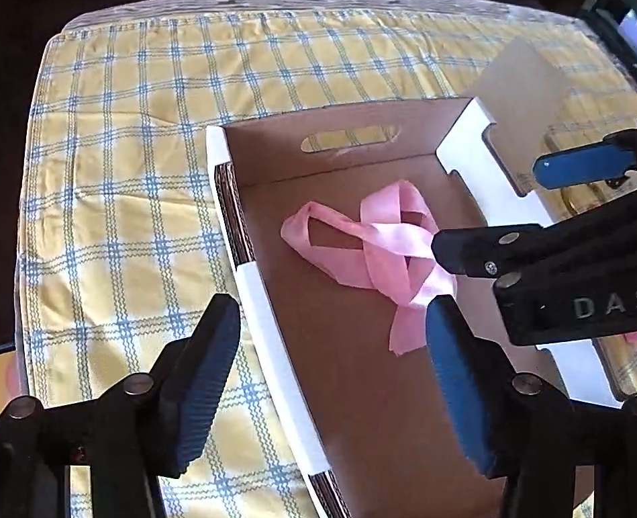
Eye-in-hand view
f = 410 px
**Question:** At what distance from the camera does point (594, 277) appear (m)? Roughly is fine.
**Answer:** Roughly 0.09 m.

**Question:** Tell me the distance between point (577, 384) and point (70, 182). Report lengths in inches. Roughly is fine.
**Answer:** Roughly 14 in.

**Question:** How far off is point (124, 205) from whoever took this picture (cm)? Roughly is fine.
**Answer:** Roughly 23 cm.

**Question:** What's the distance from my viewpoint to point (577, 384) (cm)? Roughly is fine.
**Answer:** Roughly 22 cm.

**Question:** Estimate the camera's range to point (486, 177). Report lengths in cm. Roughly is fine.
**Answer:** Roughly 26 cm.

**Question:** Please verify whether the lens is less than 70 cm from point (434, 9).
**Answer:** Yes.

